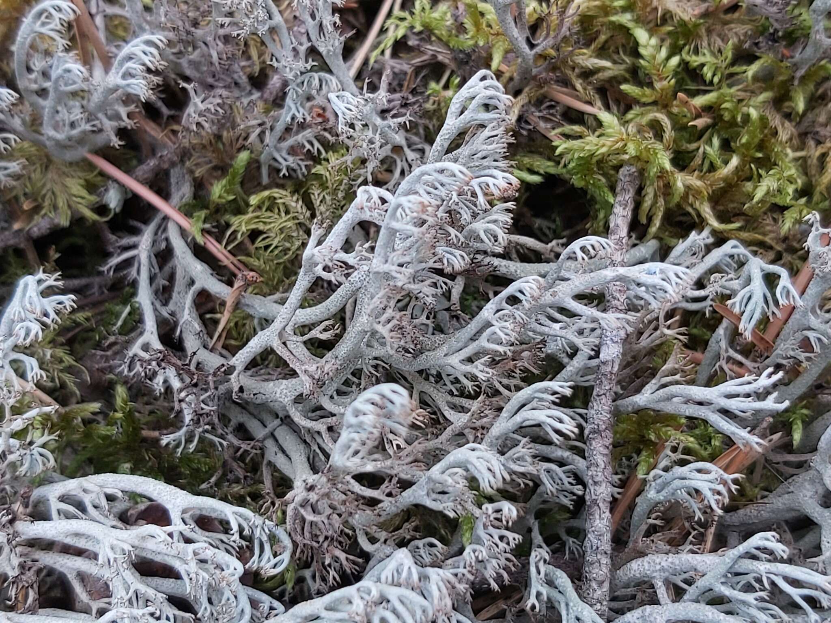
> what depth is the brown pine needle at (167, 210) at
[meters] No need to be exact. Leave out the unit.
0.12
